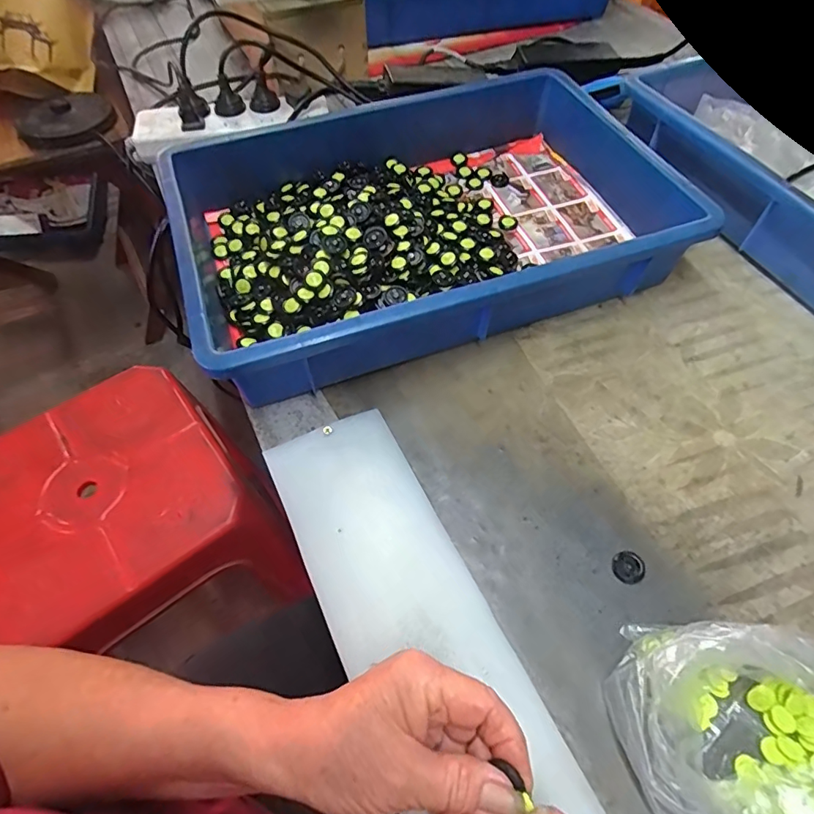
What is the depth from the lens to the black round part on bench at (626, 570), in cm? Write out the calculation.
Edges: (628, 550), (628, 585)
Actual size across the view ≈ 2.3 cm
Size in pixels = 585 - 550 = 35 px
Focal length ≈ 490 px
Distance from the camera = focal length × actual size / size in pixels = 490 × 2.3 / 35 = 32.2 cm
